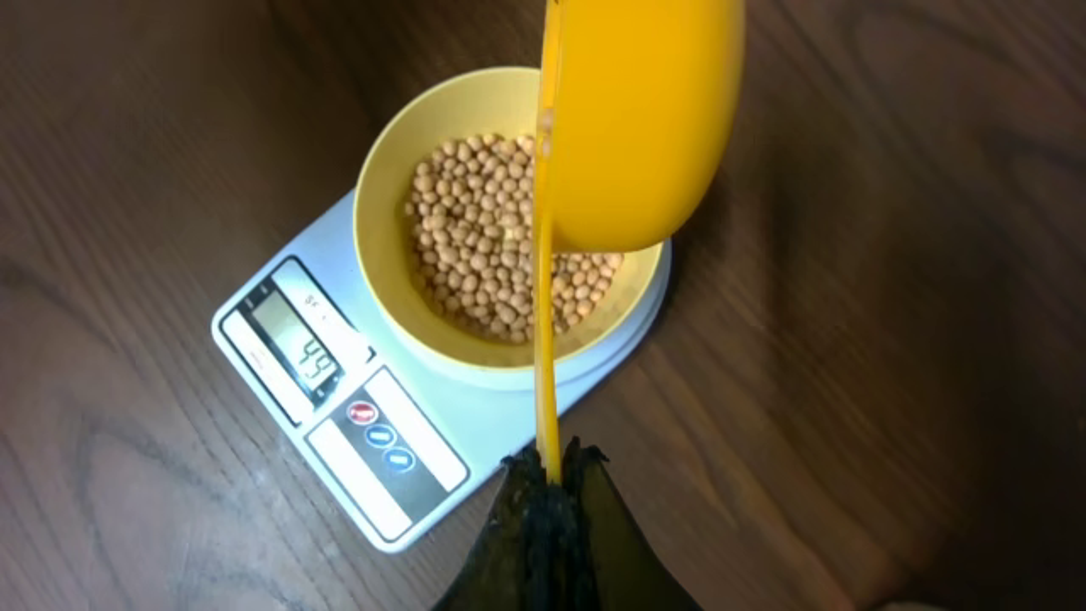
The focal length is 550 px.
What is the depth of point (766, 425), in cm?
27.8
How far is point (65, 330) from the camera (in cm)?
29.5
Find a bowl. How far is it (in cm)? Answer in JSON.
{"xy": [484, 100], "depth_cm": 22.9}
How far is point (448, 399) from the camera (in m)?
0.262
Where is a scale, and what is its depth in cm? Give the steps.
Pixel: (404, 430)
Edges: (274, 258), (476, 487)
Apparent span = sqrt((476 - 274)^2 + (487 - 258)^2) = 305 px
Actual span ≈ 15.1 cm
Distance = focal length * actual span / apparent span = 550 * 15.1 / 305 = 27.2 cm
